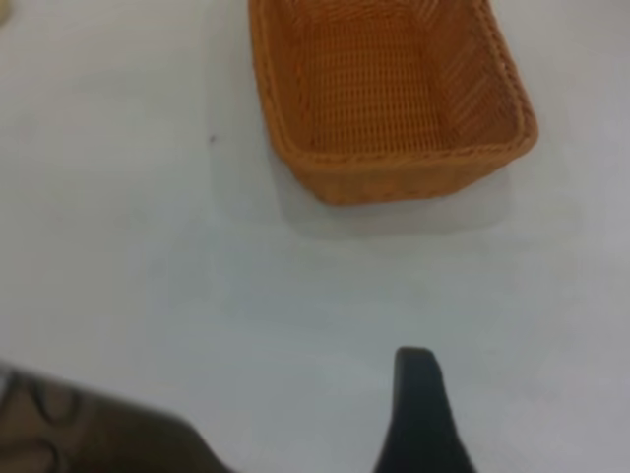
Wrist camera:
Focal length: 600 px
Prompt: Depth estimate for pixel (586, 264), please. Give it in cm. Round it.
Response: 48 cm

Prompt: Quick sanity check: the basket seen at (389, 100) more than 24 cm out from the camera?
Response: yes

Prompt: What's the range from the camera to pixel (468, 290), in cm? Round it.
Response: 47 cm

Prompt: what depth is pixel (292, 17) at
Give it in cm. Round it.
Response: 60 cm

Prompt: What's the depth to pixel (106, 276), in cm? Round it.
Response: 48 cm

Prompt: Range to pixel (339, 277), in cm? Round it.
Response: 48 cm

